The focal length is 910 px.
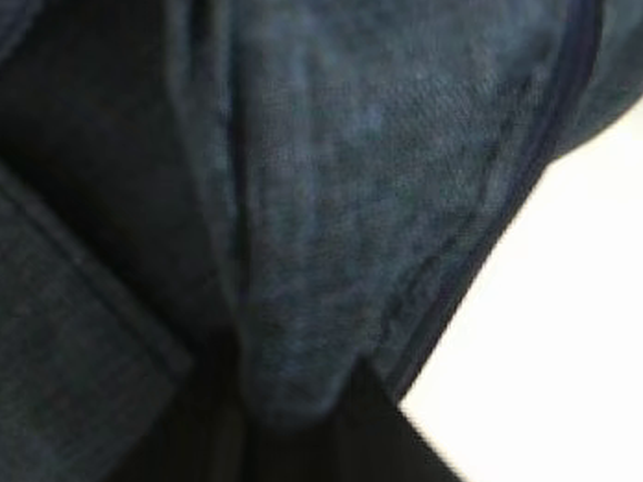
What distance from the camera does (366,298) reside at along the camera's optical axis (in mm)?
98

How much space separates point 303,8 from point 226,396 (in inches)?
1.63

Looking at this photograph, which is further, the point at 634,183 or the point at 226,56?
the point at 634,183

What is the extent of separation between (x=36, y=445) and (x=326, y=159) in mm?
64

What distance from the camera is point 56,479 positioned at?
125 millimetres

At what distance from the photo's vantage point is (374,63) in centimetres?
9.3

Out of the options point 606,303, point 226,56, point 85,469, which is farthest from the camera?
point 606,303

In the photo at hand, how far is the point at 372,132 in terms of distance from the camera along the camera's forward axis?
0.306 feet

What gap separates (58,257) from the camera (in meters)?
0.111

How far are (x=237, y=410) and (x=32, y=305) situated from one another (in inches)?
1.42

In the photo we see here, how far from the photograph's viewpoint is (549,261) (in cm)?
35.4

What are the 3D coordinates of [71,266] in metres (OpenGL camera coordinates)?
(-0.031, -0.003, -0.111)

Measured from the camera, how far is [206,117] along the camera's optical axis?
87mm

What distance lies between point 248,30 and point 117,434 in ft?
0.186

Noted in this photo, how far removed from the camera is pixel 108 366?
0.369ft

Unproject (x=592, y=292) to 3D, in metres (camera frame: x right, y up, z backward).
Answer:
(0.102, -0.019, -0.358)

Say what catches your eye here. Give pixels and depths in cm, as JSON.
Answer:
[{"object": "lunch bag", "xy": [411, 4], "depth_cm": 9.7}]

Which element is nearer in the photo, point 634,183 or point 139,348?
point 139,348
